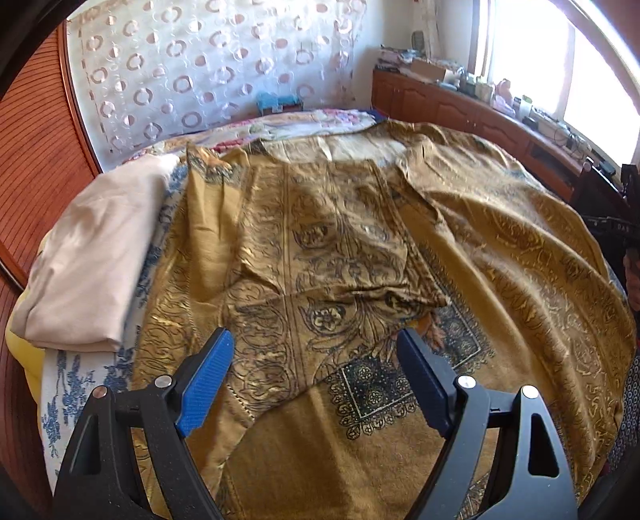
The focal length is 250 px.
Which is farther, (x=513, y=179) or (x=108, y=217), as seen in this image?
(x=513, y=179)

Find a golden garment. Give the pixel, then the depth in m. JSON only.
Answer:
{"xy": [320, 248], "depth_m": 0.161}

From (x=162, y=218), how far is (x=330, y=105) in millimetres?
2016

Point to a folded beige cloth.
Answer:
[92,256]

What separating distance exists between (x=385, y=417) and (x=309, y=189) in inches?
6.66

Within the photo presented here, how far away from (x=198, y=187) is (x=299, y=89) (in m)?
1.896

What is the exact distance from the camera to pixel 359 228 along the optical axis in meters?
0.168

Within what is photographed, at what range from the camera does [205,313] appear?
0.423 feet

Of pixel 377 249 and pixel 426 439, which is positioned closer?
pixel 426 439

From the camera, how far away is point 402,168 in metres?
0.222

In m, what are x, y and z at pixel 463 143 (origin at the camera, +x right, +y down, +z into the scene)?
(0.241, -0.203, 0.306)

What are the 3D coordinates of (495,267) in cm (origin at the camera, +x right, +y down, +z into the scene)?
(13.7, -0.1, 15.0)

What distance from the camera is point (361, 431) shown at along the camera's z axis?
0.094m

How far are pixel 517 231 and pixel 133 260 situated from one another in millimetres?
316

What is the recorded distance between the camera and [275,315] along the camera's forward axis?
0.130m

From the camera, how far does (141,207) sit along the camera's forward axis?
17.1 centimetres

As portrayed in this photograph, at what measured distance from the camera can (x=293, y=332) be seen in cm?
12.5

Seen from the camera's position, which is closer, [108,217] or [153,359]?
[153,359]

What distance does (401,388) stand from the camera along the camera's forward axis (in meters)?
0.107

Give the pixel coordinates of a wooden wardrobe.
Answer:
(36, 160)
